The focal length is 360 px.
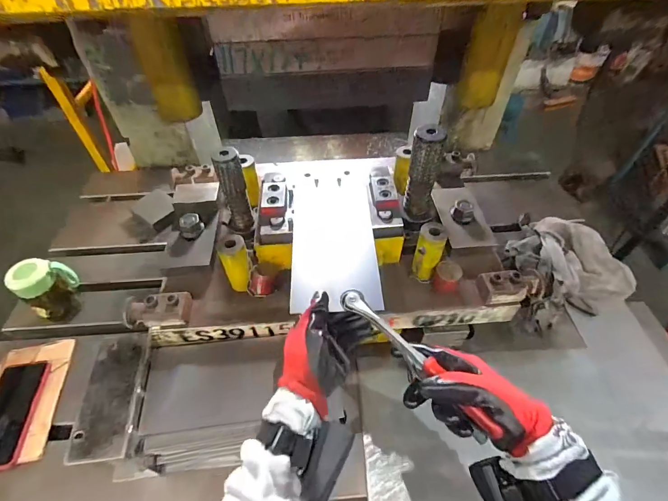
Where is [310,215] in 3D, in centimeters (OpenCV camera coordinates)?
(-3.8, -5.7, 57.6)

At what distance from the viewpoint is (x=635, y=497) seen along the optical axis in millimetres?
520

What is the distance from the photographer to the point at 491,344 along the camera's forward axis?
0.701 metres

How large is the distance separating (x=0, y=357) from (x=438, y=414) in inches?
30.41

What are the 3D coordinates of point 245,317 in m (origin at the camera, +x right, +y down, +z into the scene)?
(-0.144, 0.108, 0.585)

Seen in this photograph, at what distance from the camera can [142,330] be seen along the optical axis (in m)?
0.545

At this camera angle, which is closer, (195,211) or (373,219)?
(373,219)

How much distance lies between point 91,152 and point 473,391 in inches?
48.70

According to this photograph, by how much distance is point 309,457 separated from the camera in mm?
331

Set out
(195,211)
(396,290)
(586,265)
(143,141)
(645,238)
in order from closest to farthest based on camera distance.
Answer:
(396,290), (195,211), (586,265), (143,141), (645,238)

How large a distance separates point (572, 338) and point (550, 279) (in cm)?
11.8

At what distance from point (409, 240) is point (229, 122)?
173.6 cm

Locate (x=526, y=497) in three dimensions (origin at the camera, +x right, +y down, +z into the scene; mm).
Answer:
(176, 226, 329)

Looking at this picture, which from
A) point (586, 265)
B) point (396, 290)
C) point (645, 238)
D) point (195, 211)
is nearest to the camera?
point (396, 290)

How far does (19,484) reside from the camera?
1.718ft

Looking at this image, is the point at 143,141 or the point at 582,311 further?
the point at 143,141

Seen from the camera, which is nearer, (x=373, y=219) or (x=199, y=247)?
(x=373, y=219)

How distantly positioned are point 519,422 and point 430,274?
0.270 metres

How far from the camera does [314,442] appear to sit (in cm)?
33.7

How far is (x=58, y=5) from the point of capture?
0.125m

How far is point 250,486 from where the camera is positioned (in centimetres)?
31.2

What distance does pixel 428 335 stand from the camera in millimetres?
593

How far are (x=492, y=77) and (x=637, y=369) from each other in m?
0.599
